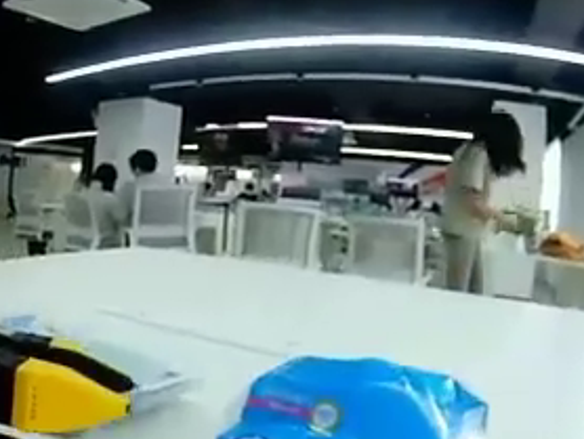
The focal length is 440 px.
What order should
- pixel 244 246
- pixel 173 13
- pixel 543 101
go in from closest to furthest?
pixel 244 246 < pixel 173 13 < pixel 543 101

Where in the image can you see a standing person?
(484, 194)

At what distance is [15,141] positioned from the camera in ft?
16.347

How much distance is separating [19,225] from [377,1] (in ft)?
14.905

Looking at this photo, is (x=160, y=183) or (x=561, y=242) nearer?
(x=561, y=242)

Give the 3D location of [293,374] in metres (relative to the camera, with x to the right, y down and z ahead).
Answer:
(0.002, 0.086, 0.238)

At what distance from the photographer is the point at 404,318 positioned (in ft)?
2.183

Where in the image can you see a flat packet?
(154, 383)

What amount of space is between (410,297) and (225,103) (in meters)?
5.451

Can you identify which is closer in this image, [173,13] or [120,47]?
[173,13]

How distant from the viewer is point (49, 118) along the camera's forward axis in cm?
511.3

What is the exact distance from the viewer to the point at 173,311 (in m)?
0.582

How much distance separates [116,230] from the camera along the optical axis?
11.621 ft

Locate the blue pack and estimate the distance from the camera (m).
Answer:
(353,423), 0.211 m

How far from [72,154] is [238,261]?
199.01 inches

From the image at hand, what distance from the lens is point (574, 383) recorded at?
410 mm

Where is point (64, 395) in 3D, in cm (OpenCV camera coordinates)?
(-9.1, 7.0, 15.2)

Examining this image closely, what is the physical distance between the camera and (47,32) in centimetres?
404.6

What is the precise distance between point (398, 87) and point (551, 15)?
8.344ft

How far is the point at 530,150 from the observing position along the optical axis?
17.392 ft
